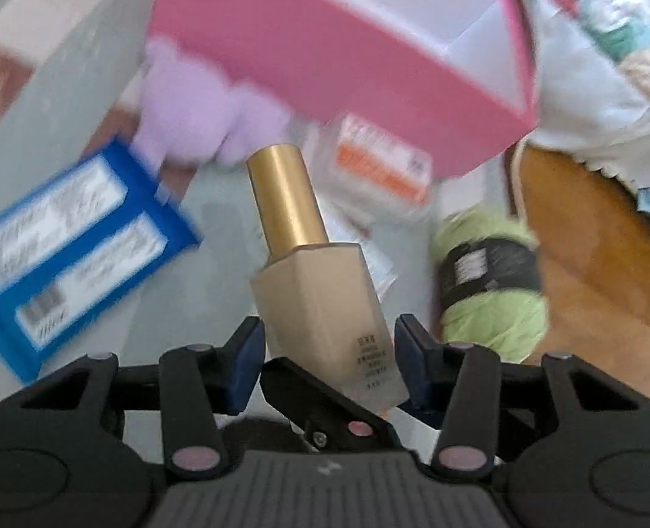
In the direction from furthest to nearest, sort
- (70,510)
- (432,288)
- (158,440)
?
(432,288) → (158,440) → (70,510)

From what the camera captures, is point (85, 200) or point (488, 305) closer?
point (85, 200)

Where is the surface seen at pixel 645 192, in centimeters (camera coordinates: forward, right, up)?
(56.3, 49.0, 9.7)

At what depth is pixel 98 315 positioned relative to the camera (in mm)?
213

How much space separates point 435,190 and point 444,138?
0.254 ft

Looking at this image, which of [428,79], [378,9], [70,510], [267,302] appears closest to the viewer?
[70,510]

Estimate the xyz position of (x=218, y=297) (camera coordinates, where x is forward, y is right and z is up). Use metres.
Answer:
(0.259, -0.062, -0.020)

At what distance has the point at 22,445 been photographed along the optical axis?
0.188ft

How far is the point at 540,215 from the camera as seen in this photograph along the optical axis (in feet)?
1.555

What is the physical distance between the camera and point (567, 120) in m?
0.446

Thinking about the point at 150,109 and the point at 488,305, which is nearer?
the point at 150,109

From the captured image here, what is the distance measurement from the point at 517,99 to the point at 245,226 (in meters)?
0.244

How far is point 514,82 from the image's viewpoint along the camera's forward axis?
0.349m

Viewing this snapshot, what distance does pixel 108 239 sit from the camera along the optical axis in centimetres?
22.2

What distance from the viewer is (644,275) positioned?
1.986 feet

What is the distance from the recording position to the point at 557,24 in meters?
0.381

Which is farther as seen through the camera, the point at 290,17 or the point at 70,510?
the point at 290,17

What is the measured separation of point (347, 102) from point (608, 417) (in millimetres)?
270

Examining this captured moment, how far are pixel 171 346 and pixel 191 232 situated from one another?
6.4 centimetres

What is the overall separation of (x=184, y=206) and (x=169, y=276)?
0.151ft

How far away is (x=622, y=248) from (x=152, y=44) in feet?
2.174

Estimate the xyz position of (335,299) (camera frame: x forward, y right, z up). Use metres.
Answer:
(0.154, 0.003, -0.012)

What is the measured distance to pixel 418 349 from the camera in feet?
0.380
